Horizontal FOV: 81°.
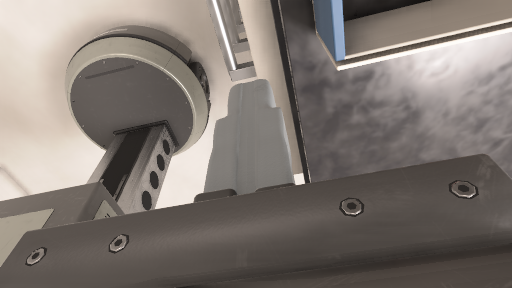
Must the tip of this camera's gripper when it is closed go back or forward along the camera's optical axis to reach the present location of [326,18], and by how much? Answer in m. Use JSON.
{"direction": "forward", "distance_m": 0.154}

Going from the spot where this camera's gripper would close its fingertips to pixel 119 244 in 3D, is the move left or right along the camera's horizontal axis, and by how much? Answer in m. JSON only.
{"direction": "left", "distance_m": 0.028}

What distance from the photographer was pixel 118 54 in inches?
40.03

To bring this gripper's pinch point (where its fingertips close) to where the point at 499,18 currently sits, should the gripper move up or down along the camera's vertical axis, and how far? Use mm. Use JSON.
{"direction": "up", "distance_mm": 98}

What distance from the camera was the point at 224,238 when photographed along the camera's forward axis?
60 millimetres

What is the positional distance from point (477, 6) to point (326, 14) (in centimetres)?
17.0

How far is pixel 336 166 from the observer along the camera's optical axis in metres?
0.542

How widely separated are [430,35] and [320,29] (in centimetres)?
11.7

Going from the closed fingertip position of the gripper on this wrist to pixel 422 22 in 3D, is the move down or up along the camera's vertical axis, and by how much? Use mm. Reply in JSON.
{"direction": "up", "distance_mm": 108}

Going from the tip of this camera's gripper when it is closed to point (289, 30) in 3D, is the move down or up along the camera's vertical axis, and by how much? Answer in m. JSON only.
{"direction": "up", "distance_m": 0.128}

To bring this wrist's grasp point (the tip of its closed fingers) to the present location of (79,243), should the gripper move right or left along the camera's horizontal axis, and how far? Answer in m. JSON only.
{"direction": "left", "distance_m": 0.039}

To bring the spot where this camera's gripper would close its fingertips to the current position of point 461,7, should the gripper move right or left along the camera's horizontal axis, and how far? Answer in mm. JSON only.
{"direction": "right", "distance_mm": 228}

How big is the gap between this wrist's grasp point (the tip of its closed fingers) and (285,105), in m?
0.449

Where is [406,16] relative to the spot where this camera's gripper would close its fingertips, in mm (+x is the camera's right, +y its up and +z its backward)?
(176, 125, -196)

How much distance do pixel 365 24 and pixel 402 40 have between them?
0.072 meters

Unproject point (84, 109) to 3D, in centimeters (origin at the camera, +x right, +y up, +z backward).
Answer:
(-65.4, 13.2, -113.9)

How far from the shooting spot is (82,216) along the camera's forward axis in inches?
21.69

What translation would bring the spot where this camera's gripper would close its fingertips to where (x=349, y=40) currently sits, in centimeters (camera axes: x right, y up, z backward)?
(10.5, 9.2, -18.0)

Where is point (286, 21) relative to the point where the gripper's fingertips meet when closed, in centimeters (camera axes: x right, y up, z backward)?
(4.1, 13.7, -23.9)

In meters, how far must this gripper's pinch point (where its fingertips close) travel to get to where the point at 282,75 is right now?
0.420
